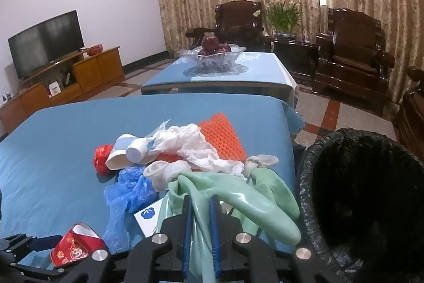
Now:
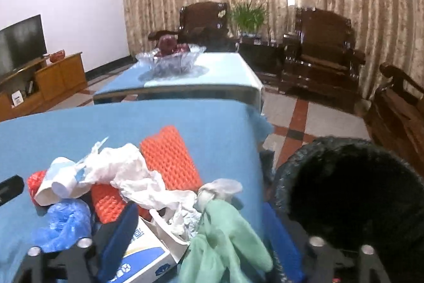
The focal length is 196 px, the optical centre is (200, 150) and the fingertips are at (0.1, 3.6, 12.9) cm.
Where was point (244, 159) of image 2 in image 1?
[279, 145]
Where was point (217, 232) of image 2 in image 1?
[261, 186]
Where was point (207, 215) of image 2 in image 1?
[252, 178]
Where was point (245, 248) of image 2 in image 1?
[279, 198]
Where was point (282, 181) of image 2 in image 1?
[308, 157]
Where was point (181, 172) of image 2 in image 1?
[231, 148]
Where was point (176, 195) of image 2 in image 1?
[229, 163]
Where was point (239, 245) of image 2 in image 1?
[276, 196]
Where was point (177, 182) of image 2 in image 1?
[228, 155]
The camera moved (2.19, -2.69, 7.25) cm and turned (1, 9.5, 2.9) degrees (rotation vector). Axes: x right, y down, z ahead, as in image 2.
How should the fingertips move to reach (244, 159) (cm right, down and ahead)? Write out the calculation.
Same point in image 1: (279, 145)
Lens distortion: too large to triangulate
Estimated depth ≈ 29.4 cm
Right of the camera = (x − centre x) × depth / focal length = (244 − 200) × 29.4 / 196 = 6.6 cm
Down from the camera = (y − centre y) × depth / focal length = (159 − 150) × 29.4 / 196 = 1.3 cm
Offset = (right, down, depth) − fingertips = (6.6, 1.3, 29.4) − (0.1, 3.6, 12.9) = (6.5, -2.3, 16.5) cm
If I closed now, would that point be between the fingertips? no
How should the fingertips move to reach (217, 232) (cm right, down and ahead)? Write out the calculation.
Same point in image 1: (261, 186)
Lens distortion: too large to triangulate
Estimated depth ≈ 16.2 cm
Right of the camera ≈ 1.5 cm
Down from the camera ≈ 7.3 cm
Offset = (right, down, depth) − fingertips = (1.5, 7.3, 16.2) − (0.1, 3.6, 12.9) = (1.4, 3.7, 3.3) cm
If I closed now, would that point be between the fingertips? no
